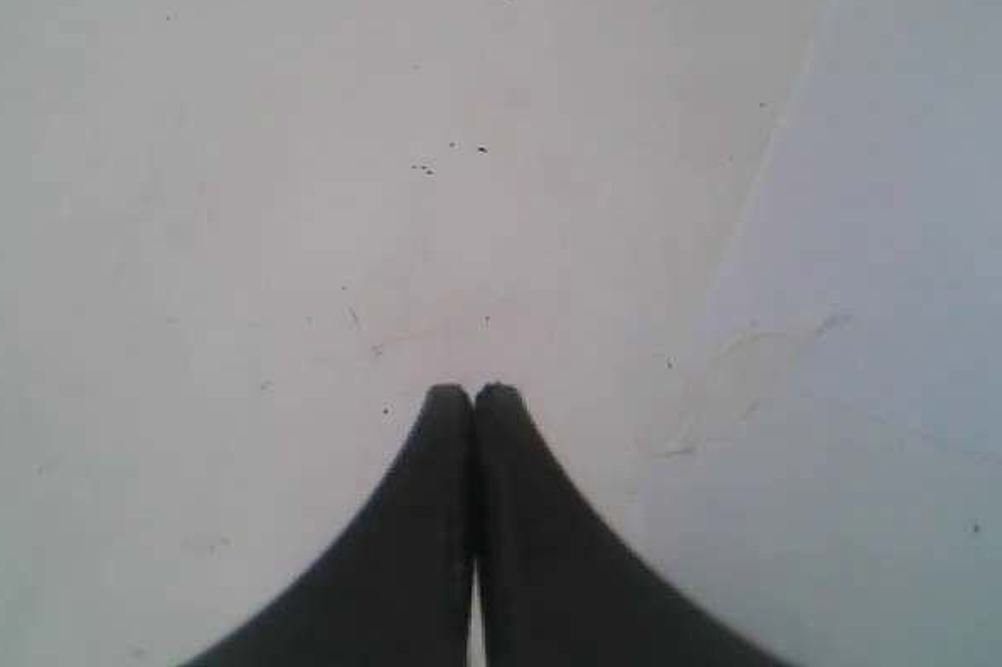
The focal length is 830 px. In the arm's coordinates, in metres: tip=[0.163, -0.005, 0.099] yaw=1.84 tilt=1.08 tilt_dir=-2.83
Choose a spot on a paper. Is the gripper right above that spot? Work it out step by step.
Paper: at (903, 196)
Where the gripper would land: (501, 658)
Offset right in the picture ≈ 0.141 m
Offset up in the picture ≈ 0.139 m
Picture right, in the arm's axes = (cos(yaw), sin(yaw)) = (cos(1.84), sin(1.84)) = (-0.266, 0.964)
Picture up, in the arm's axes = (-sin(yaw), cos(yaw)) = (-0.964, -0.266)
Move = offset right × picture right + offset up × picture up = 0.141 × (-0.266, 0.964) + 0.139 × (-0.964, -0.266) = (-0.172, 0.099) m
Target = tip + move = (0.163, -0.005) + (-0.172, 0.099) = (-0.009, 0.094) m
Distance to move = √((-0.172)² + 0.099²) = 0.198 m
Lined up (within 0.02 m)? 0.198 ≥ 0.02, so no
